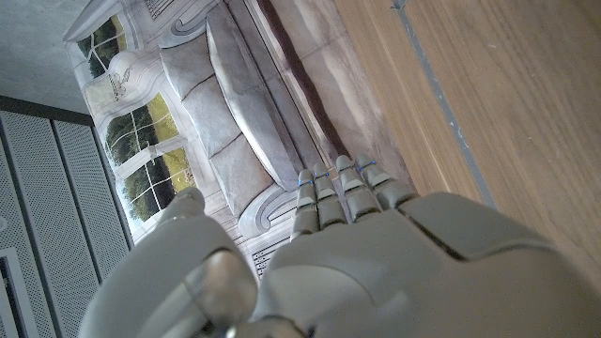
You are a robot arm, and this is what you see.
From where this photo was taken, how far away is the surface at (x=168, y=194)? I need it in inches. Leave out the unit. 25.1
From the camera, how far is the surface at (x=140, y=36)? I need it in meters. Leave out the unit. 0.721
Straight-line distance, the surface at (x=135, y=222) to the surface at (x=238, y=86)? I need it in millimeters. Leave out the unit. 516
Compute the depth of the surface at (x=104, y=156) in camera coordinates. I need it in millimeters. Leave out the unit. 1354
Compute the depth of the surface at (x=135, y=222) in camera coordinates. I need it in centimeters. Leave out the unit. 66.8
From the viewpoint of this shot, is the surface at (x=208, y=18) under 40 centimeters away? no
